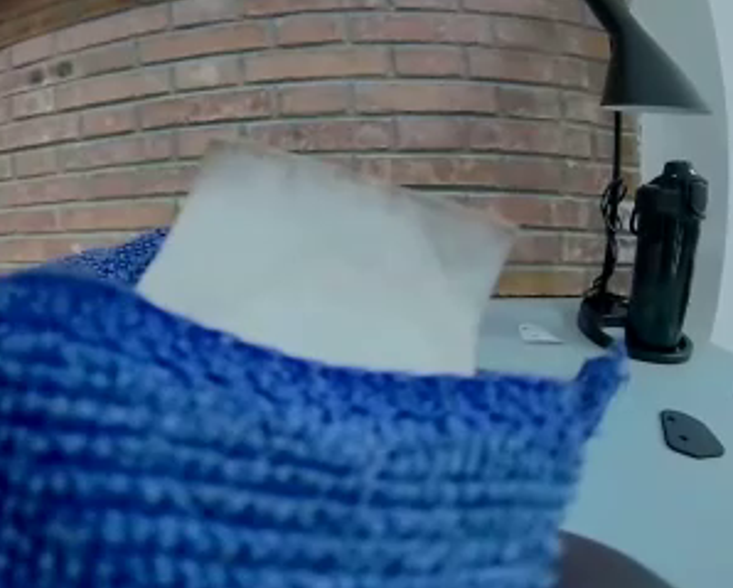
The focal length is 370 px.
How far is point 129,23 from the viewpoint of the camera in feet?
1.506

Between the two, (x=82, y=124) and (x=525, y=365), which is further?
(x=82, y=124)

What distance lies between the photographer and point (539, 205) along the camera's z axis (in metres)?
0.630

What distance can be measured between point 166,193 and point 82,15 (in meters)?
0.393

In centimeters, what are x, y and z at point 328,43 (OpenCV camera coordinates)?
(-3.5, -39.2, 52.6)

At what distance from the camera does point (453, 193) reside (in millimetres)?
606

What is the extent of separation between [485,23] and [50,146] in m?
0.800

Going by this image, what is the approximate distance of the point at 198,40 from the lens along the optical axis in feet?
1.608

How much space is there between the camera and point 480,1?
54.2 cm

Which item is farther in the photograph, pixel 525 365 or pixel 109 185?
pixel 109 185

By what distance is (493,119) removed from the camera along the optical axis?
588 millimetres

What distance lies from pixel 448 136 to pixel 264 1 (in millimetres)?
366

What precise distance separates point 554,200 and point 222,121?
1.832ft

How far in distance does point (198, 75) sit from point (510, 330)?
60.2 cm

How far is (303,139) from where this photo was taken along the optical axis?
556 mm

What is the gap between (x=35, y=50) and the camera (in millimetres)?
432

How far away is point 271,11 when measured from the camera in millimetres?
499

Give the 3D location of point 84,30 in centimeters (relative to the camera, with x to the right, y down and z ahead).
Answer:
(-46.5, -48.9, 44.5)

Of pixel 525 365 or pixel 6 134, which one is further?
pixel 6 134

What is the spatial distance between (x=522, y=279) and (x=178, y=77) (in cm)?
66.3

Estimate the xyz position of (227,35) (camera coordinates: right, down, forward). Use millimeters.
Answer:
(-195, -422, 497)
